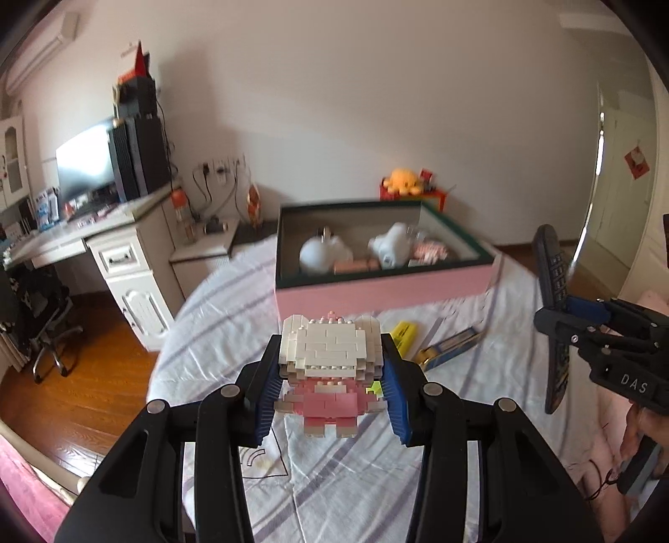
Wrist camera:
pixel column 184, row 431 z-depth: 6.0 cm
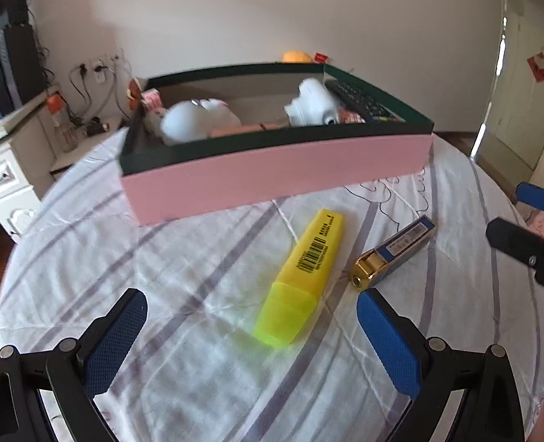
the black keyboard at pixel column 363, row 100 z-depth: 25.8 cm
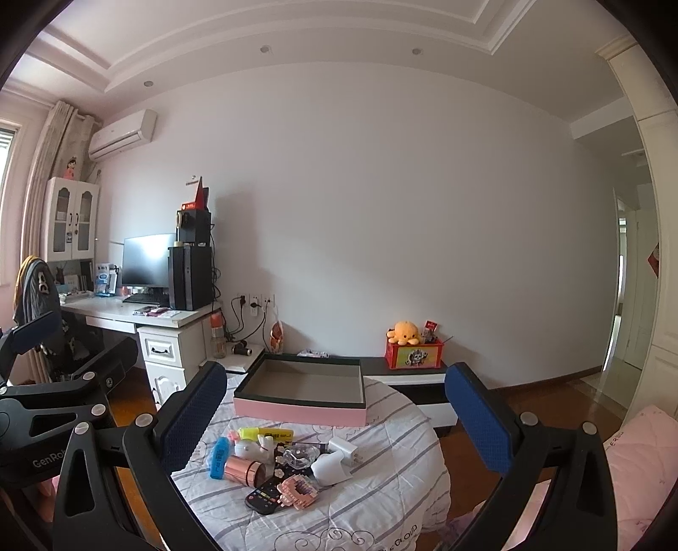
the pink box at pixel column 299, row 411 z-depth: 48.9 cm
